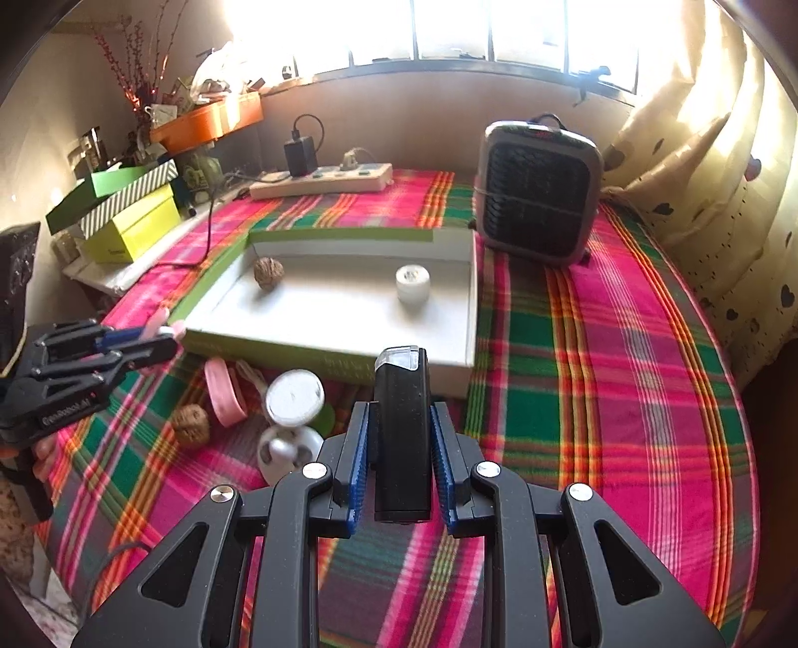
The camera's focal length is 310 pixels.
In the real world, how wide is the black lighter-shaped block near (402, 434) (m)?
0.019
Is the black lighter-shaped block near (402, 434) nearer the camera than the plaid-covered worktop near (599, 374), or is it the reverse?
black lighter-shaped block
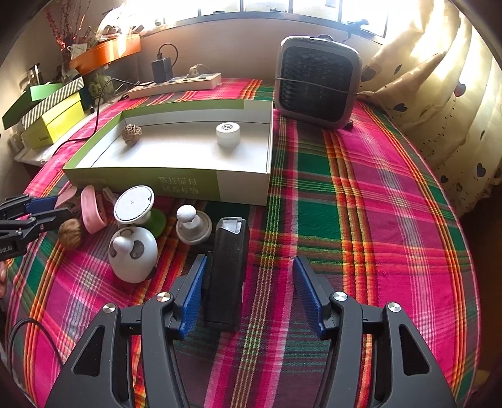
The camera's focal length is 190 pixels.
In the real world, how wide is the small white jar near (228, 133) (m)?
0.026
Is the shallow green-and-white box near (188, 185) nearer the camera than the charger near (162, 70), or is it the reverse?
shallow green-and-white box
